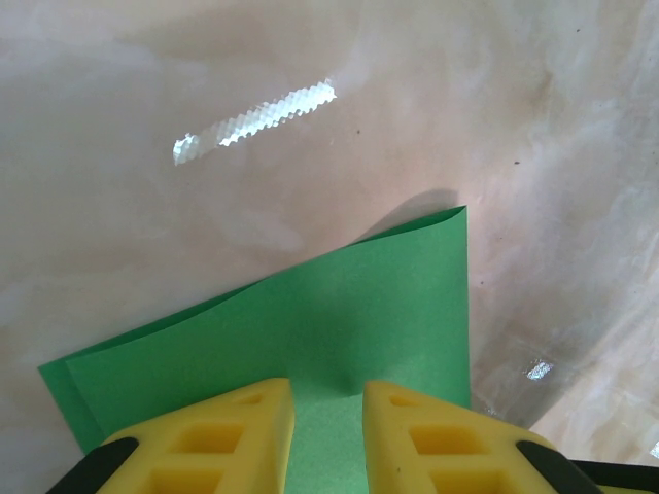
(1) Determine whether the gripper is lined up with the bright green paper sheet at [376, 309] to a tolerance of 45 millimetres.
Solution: yes
